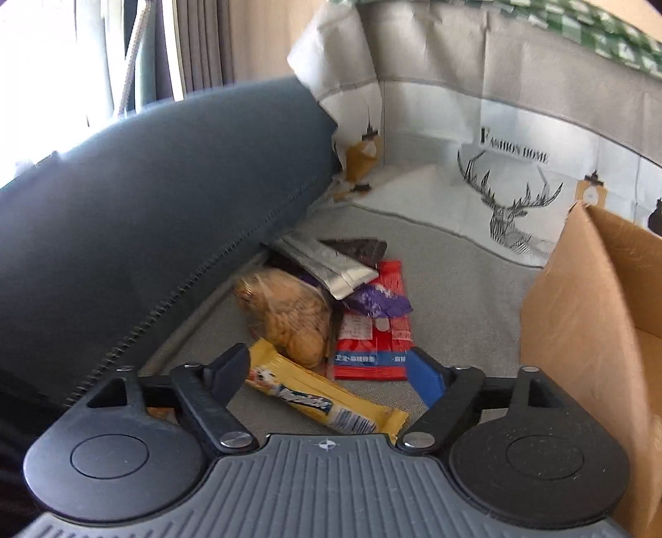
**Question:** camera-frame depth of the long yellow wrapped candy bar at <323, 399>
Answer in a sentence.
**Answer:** In this image, the depth of the long yellow wrapped candy bar at <323, 399> is roughly 18.8 centimeters.

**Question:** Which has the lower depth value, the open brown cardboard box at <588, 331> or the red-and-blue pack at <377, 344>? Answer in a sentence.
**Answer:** Of the two, the open brown cardboard box at <588, 331> and the red-and-blue pack at <377, 344>, the one nearest the camera is the open brown cardboard box.

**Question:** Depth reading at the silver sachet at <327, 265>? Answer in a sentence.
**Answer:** Seen from the camera, the silver sachet at <327, 265> lies at a depth of 25.1 centimeters.

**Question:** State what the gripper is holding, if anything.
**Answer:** The gripper isn't holding anything; its jaws are open, with a yellow wrapped bar lying just beyond and between them.

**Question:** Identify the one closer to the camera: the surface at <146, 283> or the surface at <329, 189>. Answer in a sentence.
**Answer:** Out of the surface at <146, 283> and the surface at <329, 189>, closest to the camera is the surface at <146, 283>.

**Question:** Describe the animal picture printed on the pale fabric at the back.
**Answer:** It is a dark drawing of a stag's head with large branching antlers.

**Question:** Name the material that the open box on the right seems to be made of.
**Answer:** Brown cardboard

